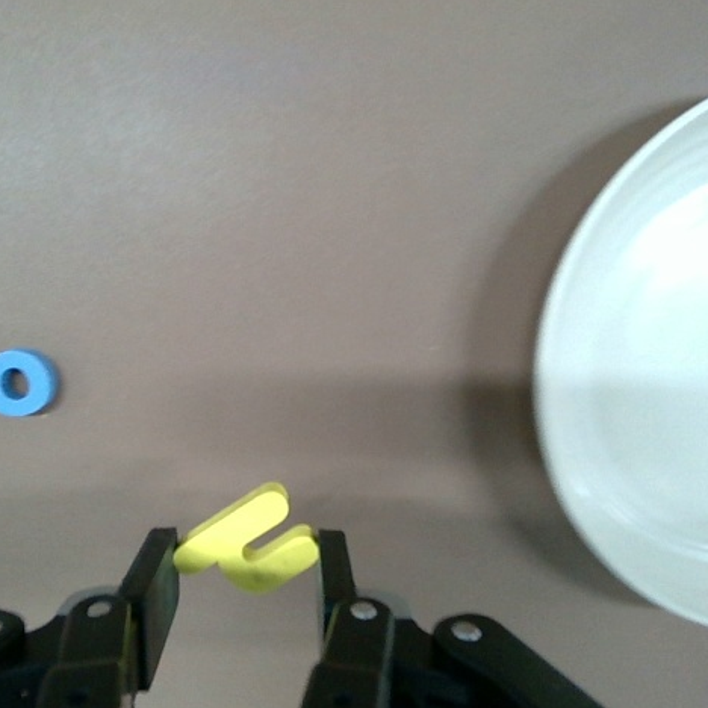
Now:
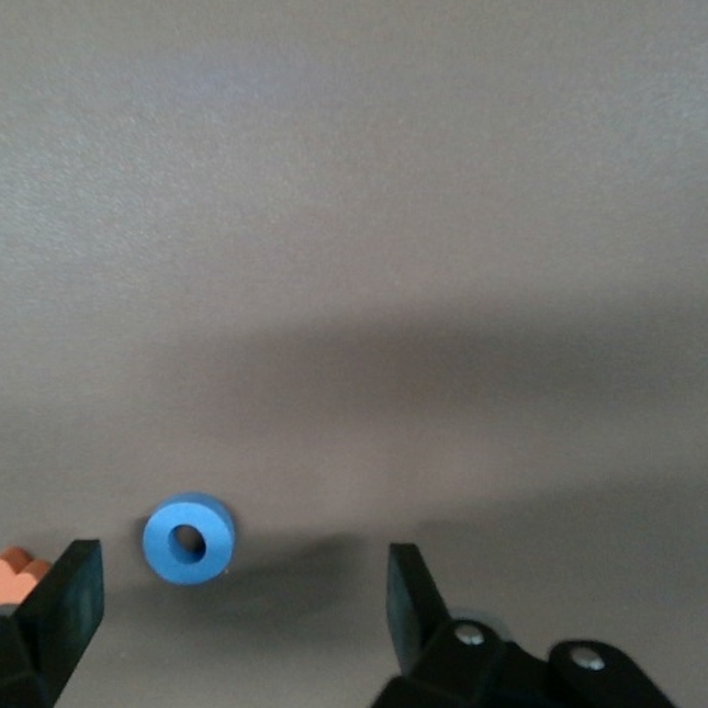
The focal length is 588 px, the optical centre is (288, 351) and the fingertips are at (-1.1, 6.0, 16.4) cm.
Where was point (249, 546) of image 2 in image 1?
[65, 395]
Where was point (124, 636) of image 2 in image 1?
out of view
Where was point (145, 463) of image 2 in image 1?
out of view
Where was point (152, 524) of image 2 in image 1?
out of view
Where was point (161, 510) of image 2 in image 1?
[0, 353]
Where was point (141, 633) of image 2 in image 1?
out of view
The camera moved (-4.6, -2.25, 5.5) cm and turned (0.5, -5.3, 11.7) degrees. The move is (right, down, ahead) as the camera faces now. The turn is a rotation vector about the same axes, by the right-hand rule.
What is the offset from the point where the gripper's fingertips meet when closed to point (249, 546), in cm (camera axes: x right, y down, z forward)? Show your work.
Match in image 1: (65, 395)
Lens distortion: small
Without the rotation = (65, 395) rotated by (-0.5, 5.3, -11.7) degrees = (138, 436)
Disparity in x = 138 - 249 = -111 px
Pixels from centre = 138 - 288 = -150 px
Depth = (focal length × move right - pixels from centre × move ahead) / disparity = (588 × (-4.6) - (-150) × 5.5) / (-111) = (-2704.8 - (-825)) / (-111) = -1879.8 / (-111) = 16.9 cm
Right of the camera = (x - centre x) × depth / focal length = (249 - 288) × 16.9 / 588 = -1.1 cm
Down from the camera = (y - centre y) × depth / focal length = (546 - 351) × 16.9 / 588 = 5.6 cm
Offset = (right, down, depth) - fingertips = (-1.1, 5.6, 16.9) - (-1.1, 6.0, 16.4) = (0.0, -0.4, 0.5) cm
Is that point where the fingertips would close? maybe
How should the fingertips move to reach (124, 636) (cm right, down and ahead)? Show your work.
Match in image 1: out of view, so can't triangulate
Depth by eye ≈ 17.6 cm
Right of the camera = (x - centre x) × depth / focal length = (124 - 288) × 17.6 / 588 = -4.9 cm
Down from the camera = (y - centre y) × depth / focal length = (636 - 351) × 17.6 / 588 = 8.5 cm
Offset = (right, down, depth) - fingertips = (-4.9, 8.5, 17.6) - (-1.1, 6.0, 16.4) = (-3.8, 2.5, 1.2) cm
Is that point where the fingertips would close? no
